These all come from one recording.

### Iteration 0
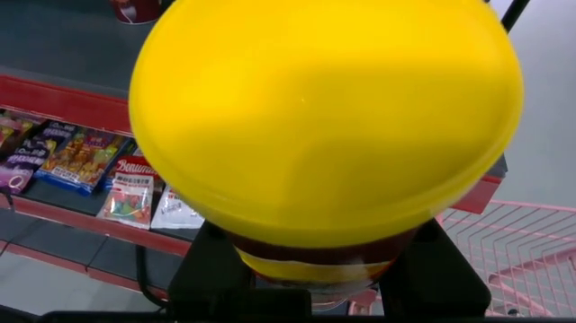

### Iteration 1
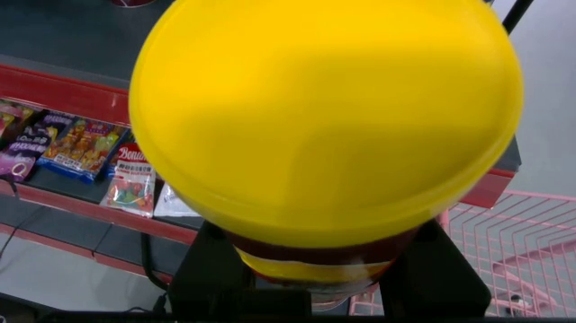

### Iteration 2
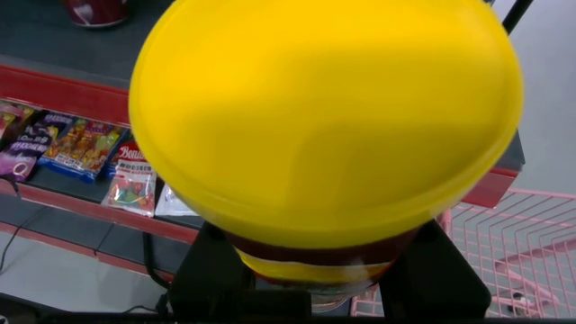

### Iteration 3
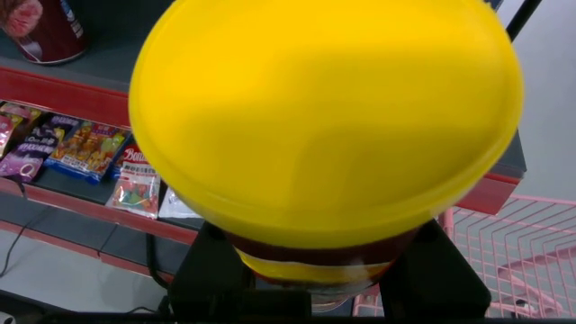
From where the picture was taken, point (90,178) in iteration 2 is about 68.4 cm away.
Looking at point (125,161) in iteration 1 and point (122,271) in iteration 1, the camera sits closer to point (125,161) in iteration 1.
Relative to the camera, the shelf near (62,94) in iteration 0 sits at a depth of 30.6 cm.
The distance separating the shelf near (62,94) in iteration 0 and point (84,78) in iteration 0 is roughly 2.7 cm.
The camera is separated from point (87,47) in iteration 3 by 32.5 cm.
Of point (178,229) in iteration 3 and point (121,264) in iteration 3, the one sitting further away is point (121,264) in iteration 3.
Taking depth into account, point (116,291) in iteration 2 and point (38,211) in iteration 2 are 44.1 cm apart.
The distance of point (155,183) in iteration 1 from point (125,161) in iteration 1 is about 9.0 cm.
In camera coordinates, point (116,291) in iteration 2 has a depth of 101.0 cm.
